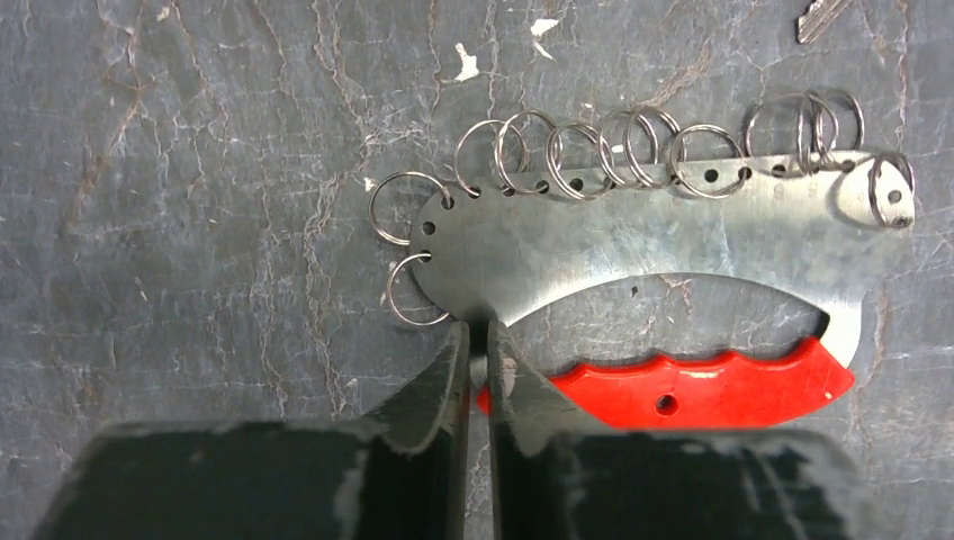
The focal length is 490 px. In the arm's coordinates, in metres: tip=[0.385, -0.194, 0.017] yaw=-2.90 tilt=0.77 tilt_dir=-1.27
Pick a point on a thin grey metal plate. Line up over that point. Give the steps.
Thin grey metal plate: pixel (524, 248)
Going straight down, the gripper lands at: (479, 328)
Offset right in the picture ≈ 0.014 m
Offset up in the picture ≈ 0.025 m
Picture right, in the arm's axes = (cos(yaw), sin(yaw)) = (cos(-2.90), sin(-2.90)) = (-0.971, -0.239)
Picture up, in the arm's axes = (-sin(yaw), cos(yaw)) = (0.239, -0.971)
Move = offset right × picture right + offset up × picture up = 0.014 × (-0.971, -0.239) + 0.025 × (0.239, -0.971) = (-0.008, -0.028) m
New position = tip + move = (0.385, -0.194) + (-0.008, -0.028) = (0.377, -0.222) m
Length of the move = √((-0.008)² + (-0.028)²) = 0.029 m
Lined up before the move (within 0.02 m)? 0.029 ≥ 0.02, so no
